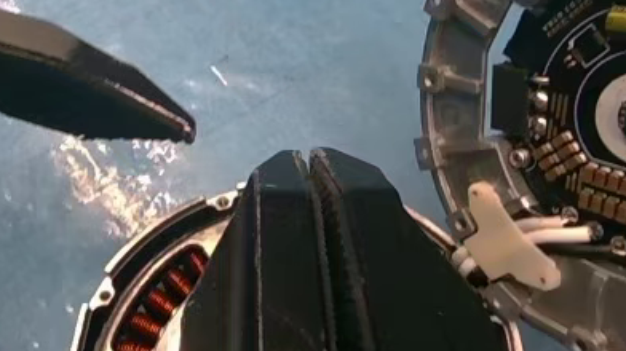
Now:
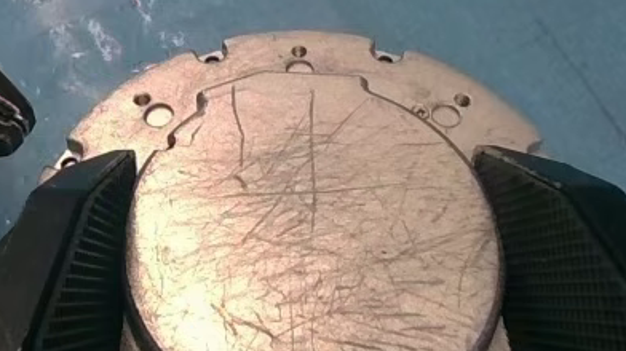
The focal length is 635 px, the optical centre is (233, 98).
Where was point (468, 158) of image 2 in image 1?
hidden
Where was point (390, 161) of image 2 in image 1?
hidden
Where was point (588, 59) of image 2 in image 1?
hidden
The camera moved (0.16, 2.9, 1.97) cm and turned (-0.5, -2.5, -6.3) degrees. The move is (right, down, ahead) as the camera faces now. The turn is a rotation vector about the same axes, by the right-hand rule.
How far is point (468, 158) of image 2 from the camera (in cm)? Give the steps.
Match in image 1: hidden, so can't triangulate
Depth ~ 10.3 cm
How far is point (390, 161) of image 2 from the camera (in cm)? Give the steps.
Match in image 1: hidden, so can't triangulate
Depth ~ 9.8 cm
